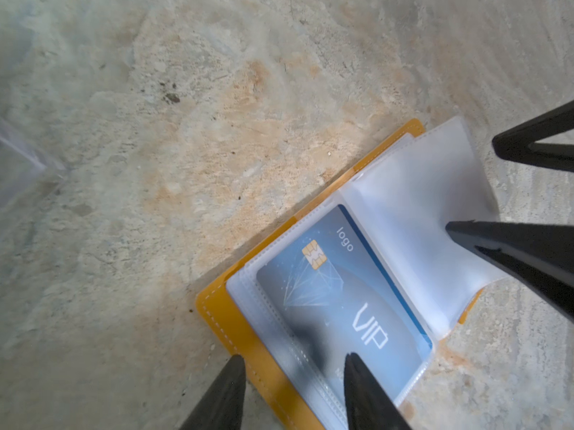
Query: Camera-to-empty sleeve @ (409, 194) range?
Result: 0.130 m
Query: The blue credit card @ (337, 298) is less than 0.22 m from camera, true? Return a boolean.
Result: true
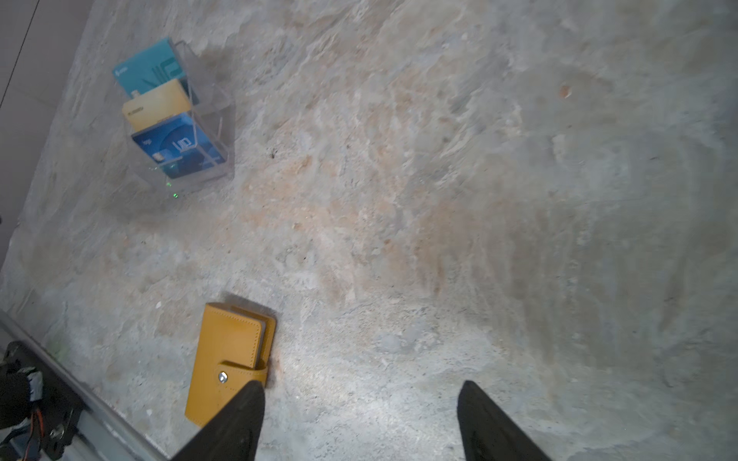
Query: Camera-to-card holder @ (223, 359) range?
Result: 0.243 m
Query: The spot at (239, 161) is less than 0.4 m from camera, true? Return a boolean.
Result: true
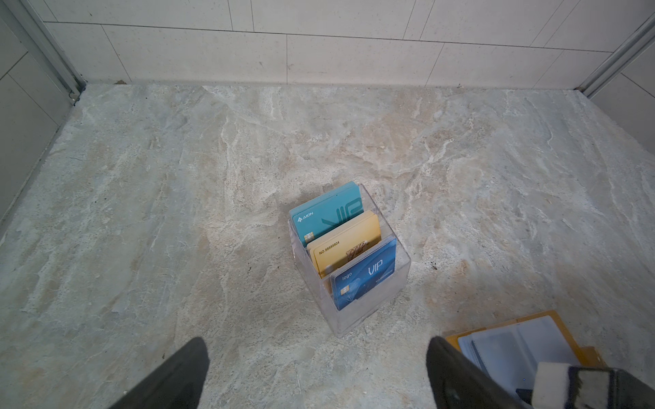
Query: Camera-to-spot at (159, 114) range?
Result: 0.396 m
Query: The spot at (398, 89) is less than 1 m from camera, true? Return a boolean.
Result: true
